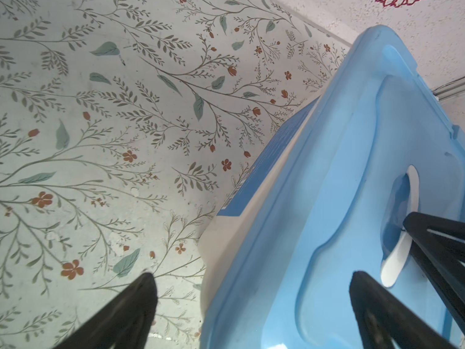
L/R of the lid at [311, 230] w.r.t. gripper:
right
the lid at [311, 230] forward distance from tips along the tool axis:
0.047 m
